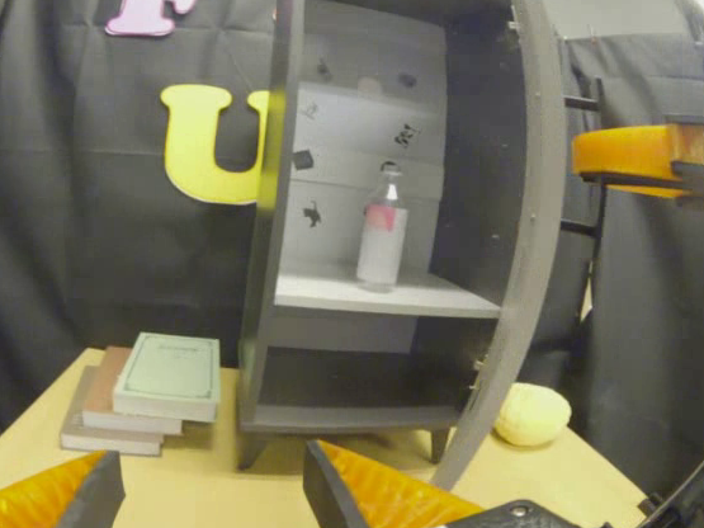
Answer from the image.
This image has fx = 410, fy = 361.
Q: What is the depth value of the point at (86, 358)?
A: 801 mm
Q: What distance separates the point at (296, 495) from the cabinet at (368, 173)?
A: 686 mm
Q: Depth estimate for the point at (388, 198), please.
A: 609 mm
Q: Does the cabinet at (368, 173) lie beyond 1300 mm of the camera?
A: No
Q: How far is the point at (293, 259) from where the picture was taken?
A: 799 mm
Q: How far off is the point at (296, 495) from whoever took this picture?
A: 555 mm
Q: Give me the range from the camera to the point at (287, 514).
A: 506 mm
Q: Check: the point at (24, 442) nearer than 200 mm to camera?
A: No
